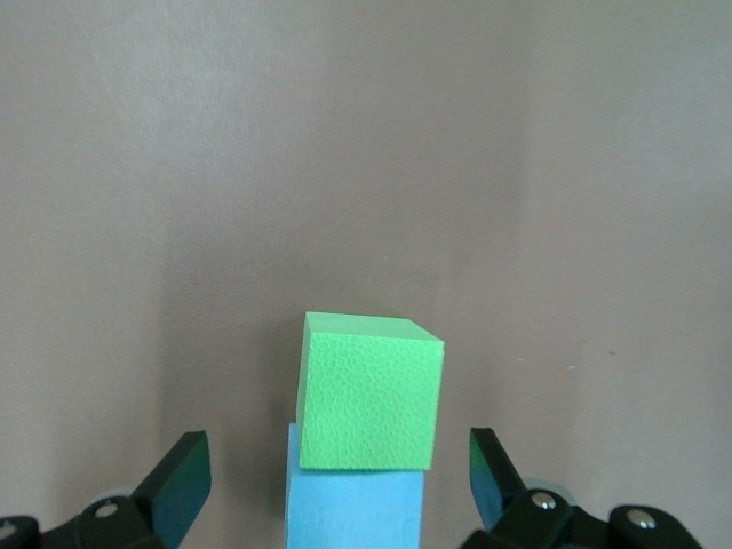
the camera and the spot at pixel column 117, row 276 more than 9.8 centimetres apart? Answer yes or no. Yes
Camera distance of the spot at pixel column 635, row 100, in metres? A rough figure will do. 0.27 metres
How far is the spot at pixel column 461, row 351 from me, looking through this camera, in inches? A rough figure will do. 10 inches
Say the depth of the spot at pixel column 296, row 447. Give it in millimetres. 189 millimetres
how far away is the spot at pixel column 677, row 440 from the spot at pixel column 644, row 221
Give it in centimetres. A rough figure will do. 15 centimetres
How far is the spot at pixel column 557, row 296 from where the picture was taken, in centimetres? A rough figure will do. 27 centimetres
